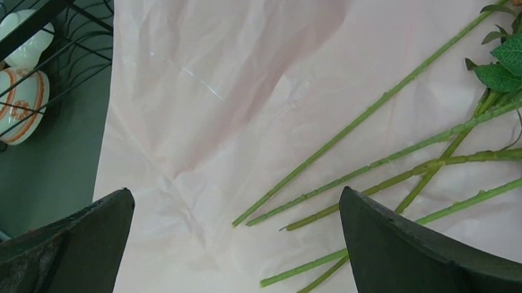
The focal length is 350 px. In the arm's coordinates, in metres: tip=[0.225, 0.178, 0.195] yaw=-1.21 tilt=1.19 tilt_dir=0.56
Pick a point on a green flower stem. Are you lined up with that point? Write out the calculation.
Green flower stem: pixel (421, 69)
Spot straight below the gripper: (330, 223)
Error right in the image ≈ 0.086 m
Error up in the image ≈ 0.126 m
Image right, in the arm's axes = (cos(yaw), sin(yaw)) = (cos(-1.21), sin(-1.21)) = (0.353, -0.936)
Image up, in the arm's axes = (-sin(yaw), cos(yaw)) = (0.936, 0.353)
Move = error right · image right + error up · image up = 0.086 · (0.353, -0.936) + 0.126 · (0.936, 0.353) = (0.148, -0.036) m
New position = tip + move = (0.225, 0.178) + (0.148, -0.036) = (0.373, 0.142) m
Length of the move = √(0.148² + (-0.036)²) = 0.152 m
Lined up (within 0.02 m)? 0.152 ≥ 0.02, so no
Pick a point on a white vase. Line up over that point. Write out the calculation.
White vase: pixel (10, 118)
Spot straight below the gripper: (330, 223)
Error right in the image ≈ -0.393 m
Error up in the image ≈ 0.137 m
Image right, in the arm's axes = (cos(yaw), sin(yaw)) = (cos(-1.21), sin(-1.21)) = (0.353, -0.936)
Image up, in the arm's axes = (-sin(yaw), cos(yaw)) = (0.936, 0.353)
Move = error right · image right + error up · image up = -0.393 · (0.353, -0.936) + 0.137 · (0.936, 0.353) = (-0.010, 0.416) m
New position = tip + move = (0.225, 0.178) + (-0.010, 0.416) = (0.215, 0.594) m
Length of the move = √((-0.010)² + 0.416²) = 0.416 m
Already lined up (within 0.02 m)? 0.416 ≥ 0.02, so no
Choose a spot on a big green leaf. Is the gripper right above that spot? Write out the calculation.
Big green leaf: pixel (492, 74)
Spot straight below the gripper: (330, 223)
Error right in the image ≈ 0.128 m
Error up in the image ≈ 0.097 m
Image right, in the arm's axes = (cos(yaw), sin(yaw)) = (cos(-1.21), sin(-1.21)) = (0.353, -0.936)
Image up, in the arm's axes = (-sin(yaw), cos(yaw)) = (0.936, 0.353)
Move = error right · image right + error up · image up = 0.128 · (0.353, -0.936) + 0.097 · (0.936, 0.353) = (0.136, -0.086) m
New position = tip + move = (0.225, 0.178) + (0.136, -0.086) = (0.361, 0.092) m
Length of the move = √(0.136² + (-0.086)²) = 0.161 m
Lined up (within 0.02 m)? 0.161 ≥ 0.02, so no
